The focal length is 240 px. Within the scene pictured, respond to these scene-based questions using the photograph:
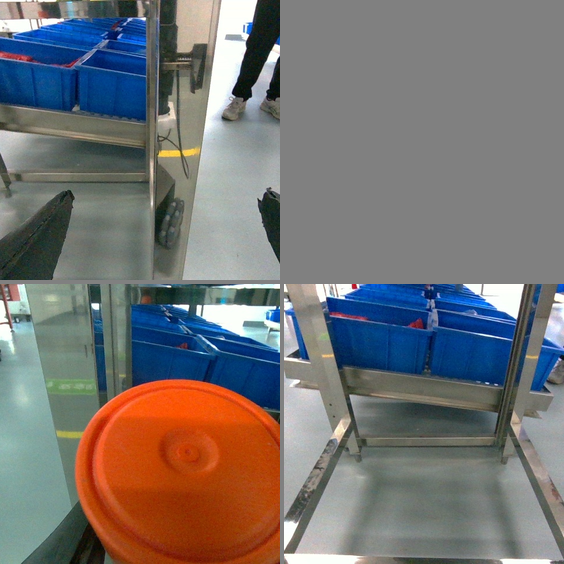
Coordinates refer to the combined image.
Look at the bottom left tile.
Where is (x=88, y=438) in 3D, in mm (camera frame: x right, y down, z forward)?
(-14, 4, 64)

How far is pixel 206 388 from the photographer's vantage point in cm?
6.8

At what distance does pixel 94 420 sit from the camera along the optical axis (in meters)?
0.066

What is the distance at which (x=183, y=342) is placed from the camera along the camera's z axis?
1.062 metres

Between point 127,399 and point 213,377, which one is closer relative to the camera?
point 127,399

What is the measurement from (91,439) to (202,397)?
0.034m

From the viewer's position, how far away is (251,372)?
82.6 centimetres

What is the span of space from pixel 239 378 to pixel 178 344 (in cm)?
35.5

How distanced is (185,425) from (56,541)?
0.157 feet

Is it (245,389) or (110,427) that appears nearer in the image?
(110,427)

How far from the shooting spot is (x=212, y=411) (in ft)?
0.214

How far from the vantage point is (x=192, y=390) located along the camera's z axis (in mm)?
67

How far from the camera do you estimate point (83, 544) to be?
0.215 feet

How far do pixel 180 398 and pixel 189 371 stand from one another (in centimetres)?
78.3

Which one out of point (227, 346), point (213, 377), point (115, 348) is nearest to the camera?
point (115, 348)

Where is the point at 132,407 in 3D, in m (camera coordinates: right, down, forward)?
(-0.002, -0.005, 0.066)

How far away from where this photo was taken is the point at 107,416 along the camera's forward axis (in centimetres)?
6.5
